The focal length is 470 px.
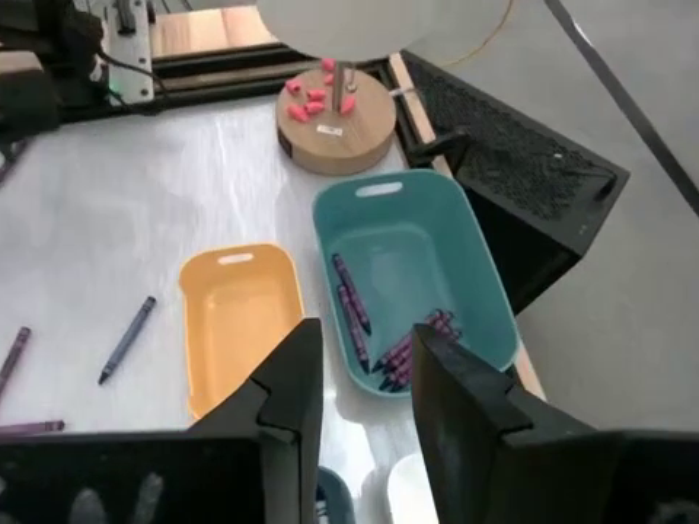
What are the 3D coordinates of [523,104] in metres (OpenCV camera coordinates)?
(0.675, -0.616, 1.869)

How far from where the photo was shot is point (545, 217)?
2.917 feet

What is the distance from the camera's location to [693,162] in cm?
181.1

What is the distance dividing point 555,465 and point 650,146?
2.146 metres

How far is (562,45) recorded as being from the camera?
2.047 m

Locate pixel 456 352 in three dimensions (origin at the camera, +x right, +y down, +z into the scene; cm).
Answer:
(2.0, 1.7, 8.8)

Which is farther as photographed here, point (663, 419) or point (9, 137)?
point (663, 419)

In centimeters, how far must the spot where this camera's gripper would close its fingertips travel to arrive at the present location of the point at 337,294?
37.0

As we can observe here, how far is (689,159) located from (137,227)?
6.654 ft

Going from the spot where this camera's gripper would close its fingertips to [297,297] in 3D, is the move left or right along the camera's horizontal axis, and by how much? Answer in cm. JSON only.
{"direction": "left", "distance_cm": 5.1}

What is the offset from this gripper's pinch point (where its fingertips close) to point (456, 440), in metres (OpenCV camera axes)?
(0.012, 0.010, -0.033)

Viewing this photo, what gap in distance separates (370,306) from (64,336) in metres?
0.298

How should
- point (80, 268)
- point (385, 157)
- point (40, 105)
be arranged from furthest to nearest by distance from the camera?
point (385, 157) > point (80, 268) > point (40, 105)

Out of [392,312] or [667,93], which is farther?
[667,93]

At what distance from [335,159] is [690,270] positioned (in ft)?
5.090

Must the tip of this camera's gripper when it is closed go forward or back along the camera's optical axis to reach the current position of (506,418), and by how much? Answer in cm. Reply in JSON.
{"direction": "back", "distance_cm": 4.5}

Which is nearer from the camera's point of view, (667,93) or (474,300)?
(474,300)

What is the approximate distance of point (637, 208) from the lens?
1682mm

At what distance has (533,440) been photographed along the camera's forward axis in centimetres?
5.8

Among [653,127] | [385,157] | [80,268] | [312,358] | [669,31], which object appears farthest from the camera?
[669,31]

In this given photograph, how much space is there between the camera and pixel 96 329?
0.442m

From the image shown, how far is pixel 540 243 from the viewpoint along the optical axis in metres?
0.897

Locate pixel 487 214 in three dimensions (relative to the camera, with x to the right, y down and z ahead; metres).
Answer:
(0.264, -0.091, 0.924)

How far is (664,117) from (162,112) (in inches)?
80.03

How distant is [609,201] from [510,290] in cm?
26.4

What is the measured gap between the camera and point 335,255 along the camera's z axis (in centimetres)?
49.4

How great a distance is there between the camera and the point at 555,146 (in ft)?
3.133
